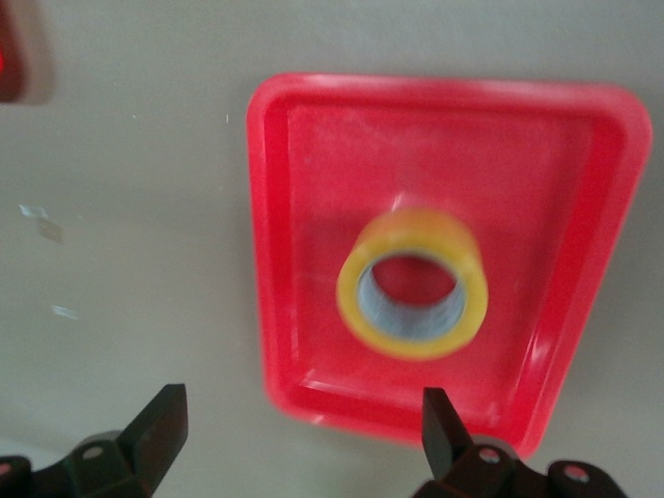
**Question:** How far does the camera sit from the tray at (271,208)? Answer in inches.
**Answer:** About 12.9in from the camera.

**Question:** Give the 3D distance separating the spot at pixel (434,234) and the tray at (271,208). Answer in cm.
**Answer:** Estimated: 13.2cm.

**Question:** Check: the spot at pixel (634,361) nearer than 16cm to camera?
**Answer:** nope

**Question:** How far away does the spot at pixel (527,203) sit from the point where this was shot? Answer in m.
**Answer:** Around 0.299m.

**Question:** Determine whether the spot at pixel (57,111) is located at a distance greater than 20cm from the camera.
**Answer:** yep

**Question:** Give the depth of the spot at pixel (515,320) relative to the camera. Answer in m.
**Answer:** The spot at pixel (515,320) sits about 0.343m away.

